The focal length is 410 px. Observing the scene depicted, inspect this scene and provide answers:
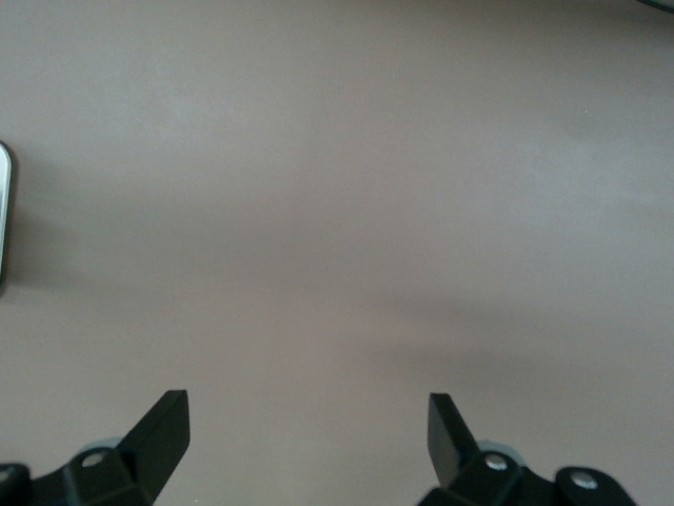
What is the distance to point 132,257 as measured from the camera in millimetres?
545

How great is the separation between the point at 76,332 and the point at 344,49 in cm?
52.4

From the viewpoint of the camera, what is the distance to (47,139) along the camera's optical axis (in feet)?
1.700

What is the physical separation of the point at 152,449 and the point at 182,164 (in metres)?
0.468

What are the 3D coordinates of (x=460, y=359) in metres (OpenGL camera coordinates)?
(0.173, -0.151, -0.582)

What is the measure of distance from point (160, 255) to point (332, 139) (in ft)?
0.906

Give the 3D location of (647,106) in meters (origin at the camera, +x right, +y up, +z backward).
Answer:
(0.407, 0.195, -0.535)

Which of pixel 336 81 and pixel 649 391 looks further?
pixel 649 391

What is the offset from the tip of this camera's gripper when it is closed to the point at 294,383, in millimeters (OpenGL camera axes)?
(-54, -123, -416)

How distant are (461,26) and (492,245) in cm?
28.4

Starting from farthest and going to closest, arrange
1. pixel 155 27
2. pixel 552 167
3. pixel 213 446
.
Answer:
pixel 213 446 → pixel 552 167 → pixel 155 27

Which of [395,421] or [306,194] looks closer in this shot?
[306,194]

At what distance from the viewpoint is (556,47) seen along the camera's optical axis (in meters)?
0.520

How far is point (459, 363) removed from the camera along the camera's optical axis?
0.582m

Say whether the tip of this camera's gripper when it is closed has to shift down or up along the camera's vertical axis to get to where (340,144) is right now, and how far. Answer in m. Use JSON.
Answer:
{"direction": "up", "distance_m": 0.202}

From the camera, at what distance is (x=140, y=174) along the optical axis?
0.529m

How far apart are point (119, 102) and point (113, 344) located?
12.72 inches

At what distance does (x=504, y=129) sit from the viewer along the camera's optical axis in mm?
534

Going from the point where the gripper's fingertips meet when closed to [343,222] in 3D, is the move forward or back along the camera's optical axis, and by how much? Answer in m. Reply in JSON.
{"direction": "forward", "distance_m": 0.383}

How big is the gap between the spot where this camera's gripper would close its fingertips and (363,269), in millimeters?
398

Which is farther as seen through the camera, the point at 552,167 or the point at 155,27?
the point at 552,167

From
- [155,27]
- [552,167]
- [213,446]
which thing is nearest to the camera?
[155,27]

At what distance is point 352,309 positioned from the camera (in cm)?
56.5

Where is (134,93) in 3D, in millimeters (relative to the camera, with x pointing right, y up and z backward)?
(-261, 205, -513)

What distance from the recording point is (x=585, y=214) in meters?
0.555

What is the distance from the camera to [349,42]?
511 millimetres

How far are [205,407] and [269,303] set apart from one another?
0.181 metres
